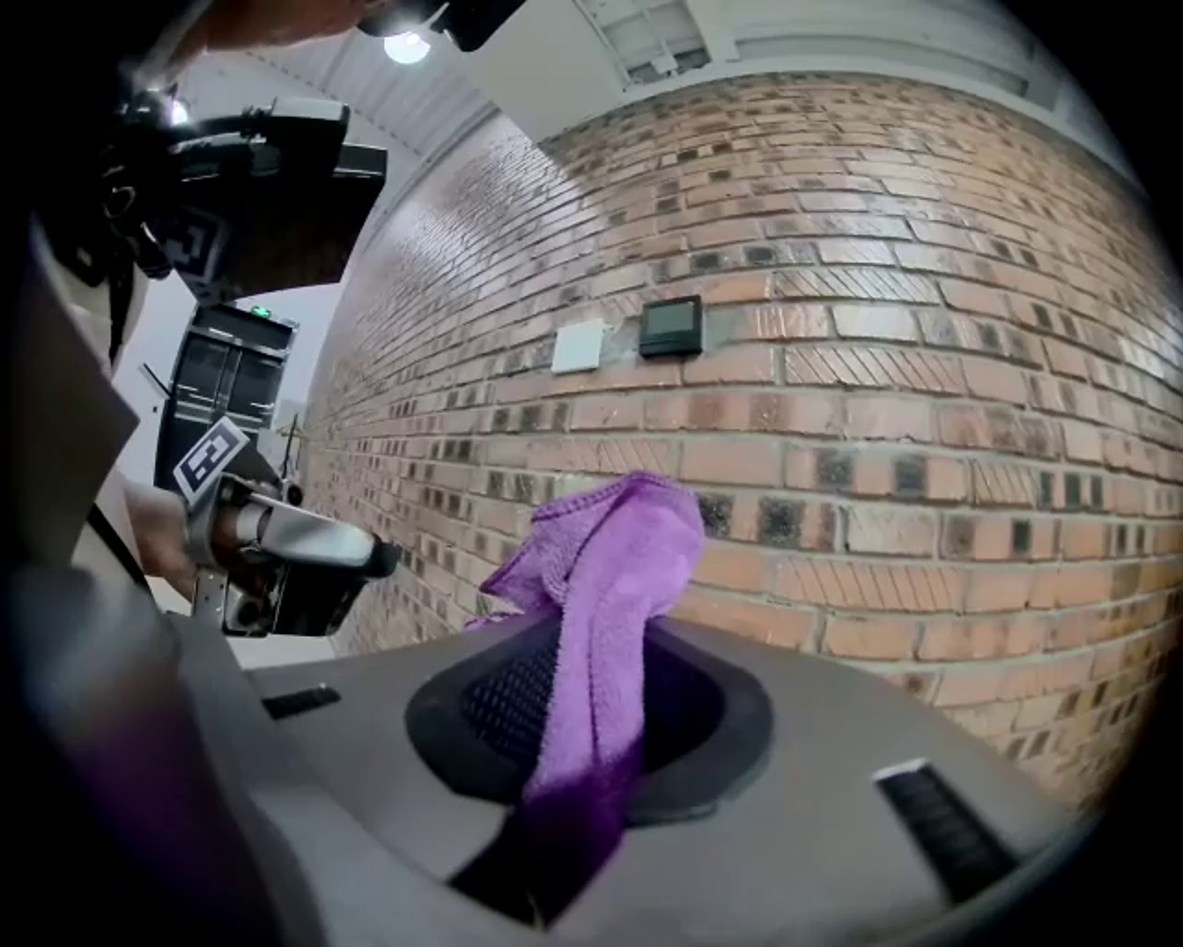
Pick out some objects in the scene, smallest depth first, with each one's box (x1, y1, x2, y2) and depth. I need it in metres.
1. black thermostat: [640, 296, 702, 357], 0.358 m
2. white wall plate: [551, 318, 604, 374], 0.450 m

